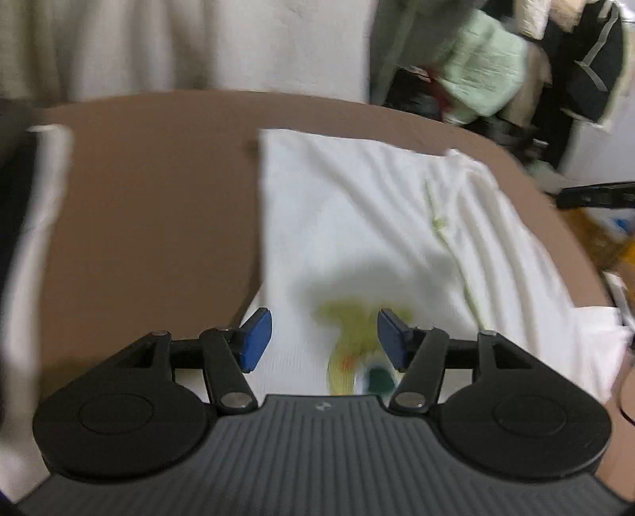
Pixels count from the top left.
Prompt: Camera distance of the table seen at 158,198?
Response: 13.1in

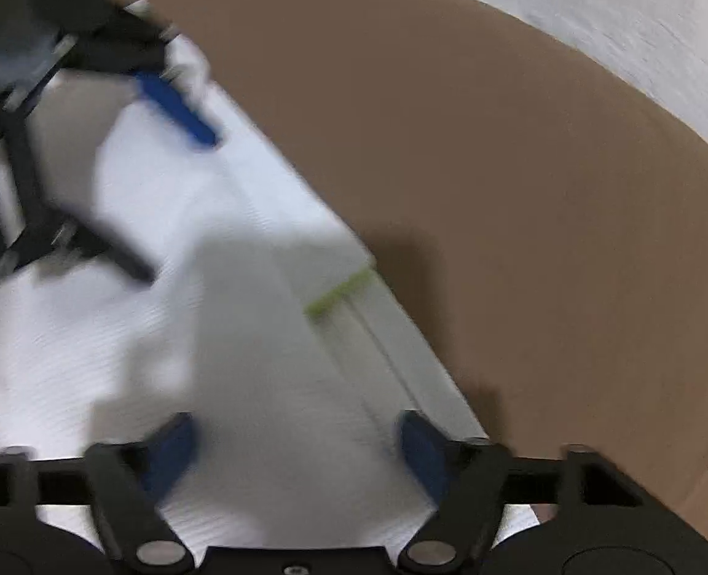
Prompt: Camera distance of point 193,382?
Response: 5.7in

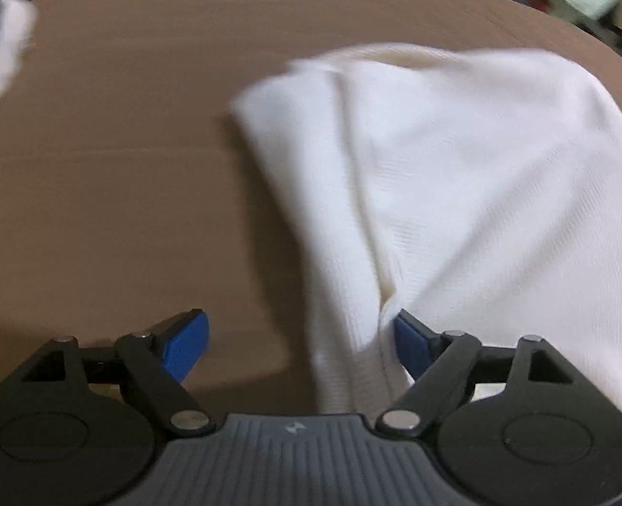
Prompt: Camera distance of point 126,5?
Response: 13.9in

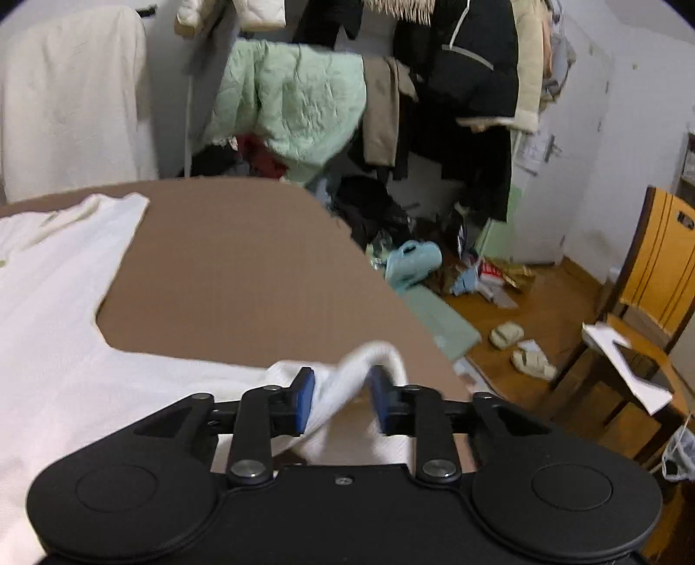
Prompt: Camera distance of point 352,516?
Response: 1.7in

